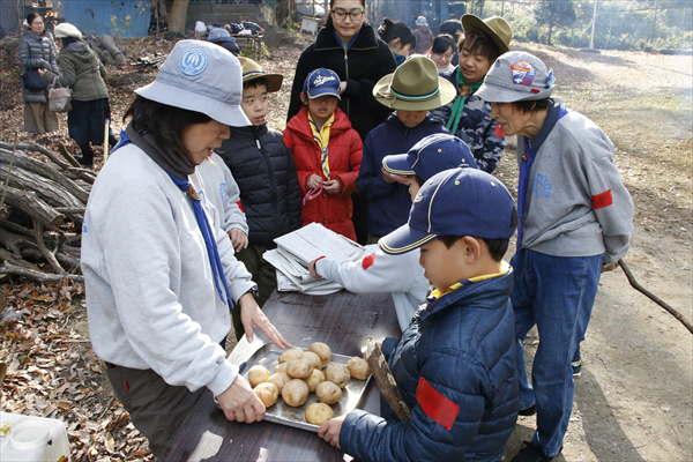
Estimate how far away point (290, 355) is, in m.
1.928
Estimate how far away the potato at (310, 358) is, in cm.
190.4
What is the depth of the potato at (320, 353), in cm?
198.1
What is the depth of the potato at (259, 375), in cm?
183.1
